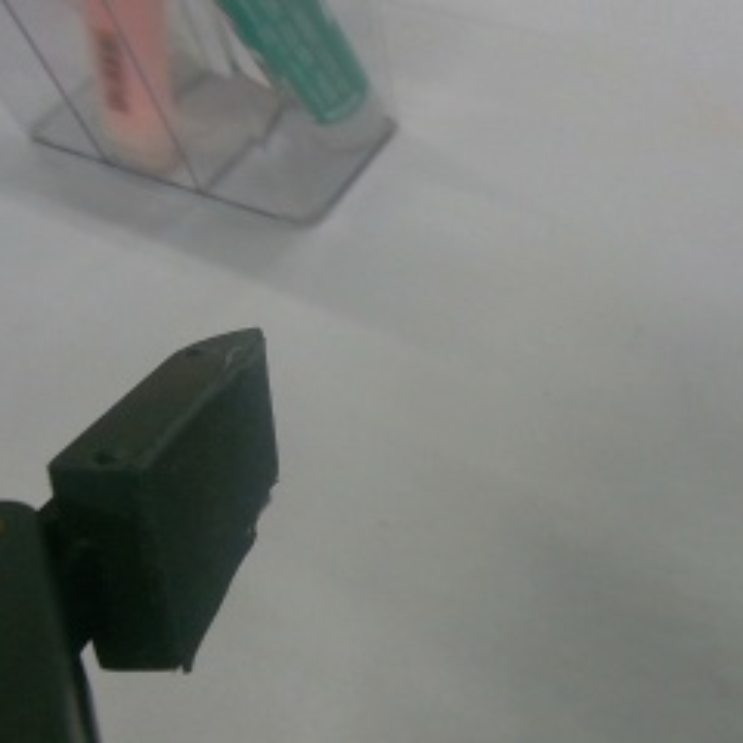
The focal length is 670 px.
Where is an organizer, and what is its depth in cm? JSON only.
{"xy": [224, 97], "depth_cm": 17.3}
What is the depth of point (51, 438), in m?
0.169
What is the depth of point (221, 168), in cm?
20.0
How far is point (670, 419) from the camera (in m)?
0.164
